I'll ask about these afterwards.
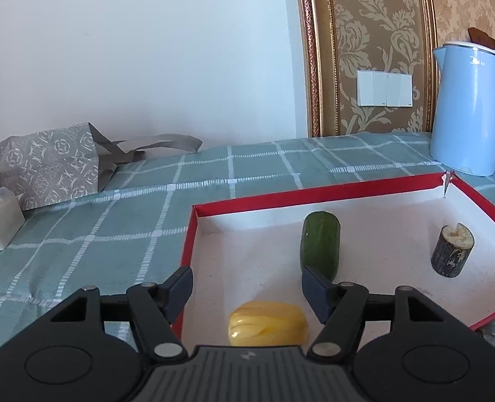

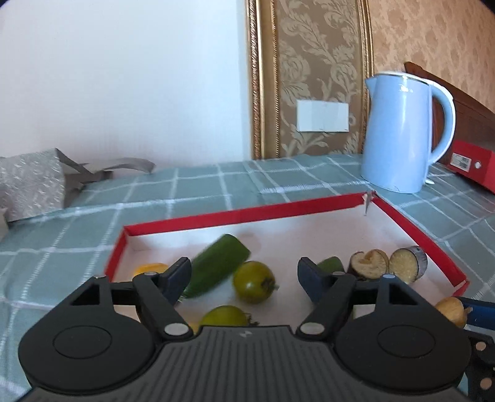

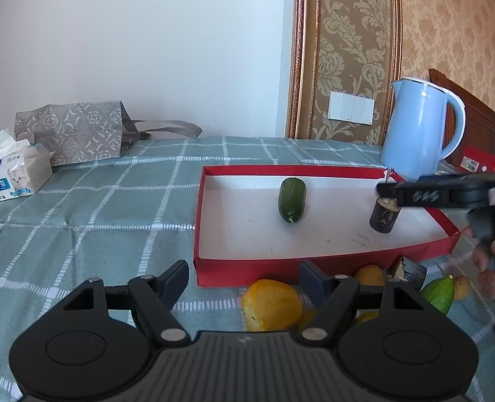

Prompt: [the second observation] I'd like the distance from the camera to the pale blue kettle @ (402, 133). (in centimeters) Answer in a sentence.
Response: The depth of the pale blue kettle @ (402, 133) is 34.6 centimeters.

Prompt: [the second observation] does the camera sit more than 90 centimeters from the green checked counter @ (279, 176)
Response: no

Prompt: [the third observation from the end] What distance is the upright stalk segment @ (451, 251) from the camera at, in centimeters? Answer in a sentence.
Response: The distance from the camera to the upright stalk segment @ (451, 251) is 17.0 centimeters.

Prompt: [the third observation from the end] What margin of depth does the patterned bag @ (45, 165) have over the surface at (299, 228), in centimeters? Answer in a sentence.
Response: The patterned bag @ (45, 165) sits deeper in the scene than the surface at (299, 228), by 9.4 centimeters.

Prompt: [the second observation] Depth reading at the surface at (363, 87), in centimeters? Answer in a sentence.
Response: The camera sees the surface at (363, 87) at a depth of 58.8 centimeters.

